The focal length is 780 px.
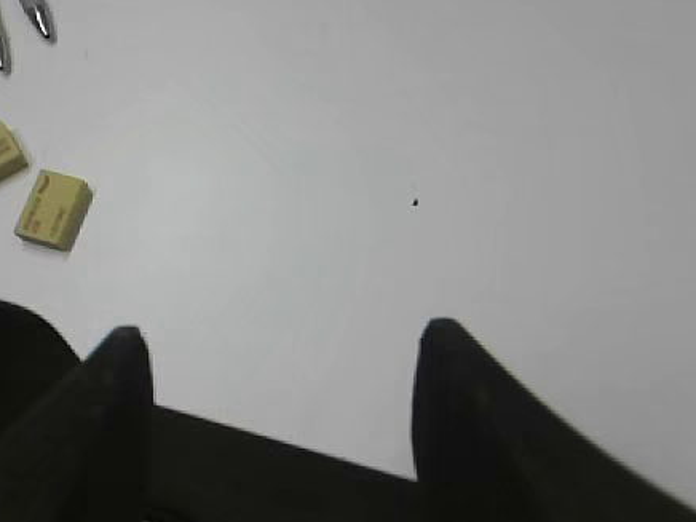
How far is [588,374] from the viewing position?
32.7 cm

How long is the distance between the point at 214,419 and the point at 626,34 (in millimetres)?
254

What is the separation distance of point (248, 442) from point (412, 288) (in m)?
0.09

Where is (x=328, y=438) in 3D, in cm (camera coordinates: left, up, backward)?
(0.8, -7.0, -31.6)

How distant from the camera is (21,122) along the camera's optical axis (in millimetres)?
346

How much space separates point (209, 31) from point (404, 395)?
189 millimetres

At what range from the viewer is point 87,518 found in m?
0.09

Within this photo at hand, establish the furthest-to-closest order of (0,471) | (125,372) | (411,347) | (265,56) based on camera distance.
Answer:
(265,56) > (411,347) > (125,372) > (0,471)

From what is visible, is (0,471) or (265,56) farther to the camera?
(265,56)

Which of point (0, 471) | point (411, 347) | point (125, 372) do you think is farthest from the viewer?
point (411, 347)

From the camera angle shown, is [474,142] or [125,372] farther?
[474,142]

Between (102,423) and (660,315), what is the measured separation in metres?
0.29

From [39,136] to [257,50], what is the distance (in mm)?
107

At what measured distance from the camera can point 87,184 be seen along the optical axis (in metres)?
0.33

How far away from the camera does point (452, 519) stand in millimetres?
106

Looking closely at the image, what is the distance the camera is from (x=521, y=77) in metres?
0.36

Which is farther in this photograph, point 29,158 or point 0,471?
point 29,158

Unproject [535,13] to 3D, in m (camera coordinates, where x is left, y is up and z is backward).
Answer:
(-0.088, 0.116, -0.370)

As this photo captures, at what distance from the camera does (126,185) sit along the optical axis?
34.0cm

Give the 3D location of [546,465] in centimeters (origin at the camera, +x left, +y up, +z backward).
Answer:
(-2.0, -2.1, -8.3)

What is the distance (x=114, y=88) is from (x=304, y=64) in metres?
0.09

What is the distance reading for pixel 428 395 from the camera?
114 millimetres

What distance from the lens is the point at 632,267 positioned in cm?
34.0
